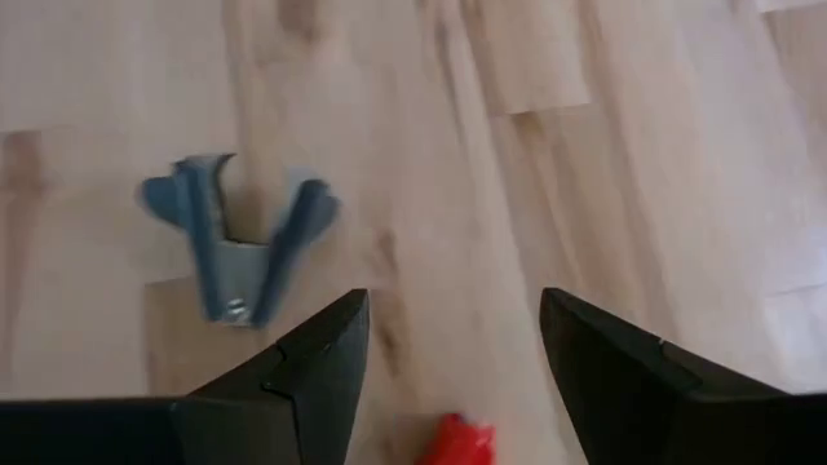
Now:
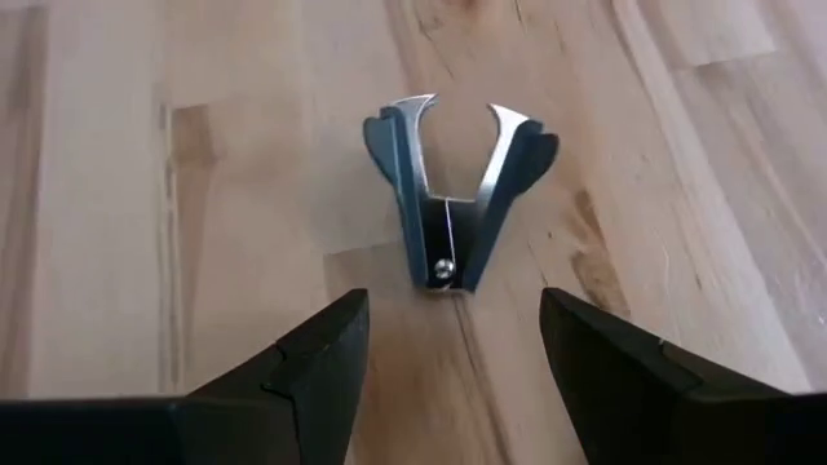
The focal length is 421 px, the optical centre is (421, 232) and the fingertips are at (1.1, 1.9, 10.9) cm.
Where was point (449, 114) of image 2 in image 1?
[273, 153]
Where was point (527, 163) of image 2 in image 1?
[312, 218]
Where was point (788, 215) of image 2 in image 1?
[566, 256]
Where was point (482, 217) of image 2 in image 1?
[271, 262]
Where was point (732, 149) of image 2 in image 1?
[530, 195]
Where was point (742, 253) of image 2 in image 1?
[520, 293]
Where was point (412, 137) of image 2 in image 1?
[204, 191]
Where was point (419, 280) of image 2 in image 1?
[213, 315]
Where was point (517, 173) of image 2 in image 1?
[303, 226]
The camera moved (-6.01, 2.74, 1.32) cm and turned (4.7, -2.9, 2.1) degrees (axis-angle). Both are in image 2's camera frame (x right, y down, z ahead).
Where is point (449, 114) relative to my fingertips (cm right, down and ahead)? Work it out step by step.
Match in image 1: (273, 153)
Lens distortion: small
Without the rotation = (273, 153) rotated by (-4.7, 2.9, -2.1) degrees = (296, 194)
Shift in x = 296 − 449 = -153 px
Pixels from centre = 296 − 421 = -125 px
Depth = (focal length × move right − pixels from centre × move ahead) / shift = (421 × (-6.01) − (-125) × 1.32) / (-153) = (-2530.21 − (-165)) / (-153) = -2365.21 / (-153) = 15.5 cm
Right of the camera = (x − centre x) × depth / focal length = (449 − 421) × 15.5 / 421 = 1.0 cm
Down from the camera = (y − centre y) × depth / focal length = (114 − 232) × 15.5 / 421 = -4.3 cm
Offset = (right, down, depth) − fingertips = (1.0, -4.3, 15.5) − (1.1, 1.9, 10.9) = (-0.1, -6.2, 4.6) cm
If I closed now, would that point be between the fingertips? no
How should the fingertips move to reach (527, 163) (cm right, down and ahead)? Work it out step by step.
Match in image 1: (312, 218)
Lens distortion: small
Without the rotation = (312, 218) rotated by (-4.7, 2.9, -2.1) degrees = (335, 256)
Shift in x = 335 − 527 = -192 px
Pixels from centre = 335 − 421 = -86 px
Depth = (focal length × move right − pixels from centre × move ahead) / shift = (421 × (-6.01) − (-86) × 1.32) / (-192) = (-2530.21 − (-113.52)) / (-192) = -2416.69 / (-192) = 12.6 cm
Right of the camera = (x − centre x) × depth / focal length = (527 − 421) × 12.6 / 421 = 3.2 cm
Down from the camera = (y − centre y) × depth / focal length = (163 − 232) × 12.6 / 421 = -2.1 cm
Offset = (right, down, depth) − fingertips = (3.2, -2.1, 12.6) − (1.1, 1.9, 10.9) = (2.1, -4.0, 1.7) cm
If I closed now, would that point be between the fingertips? no
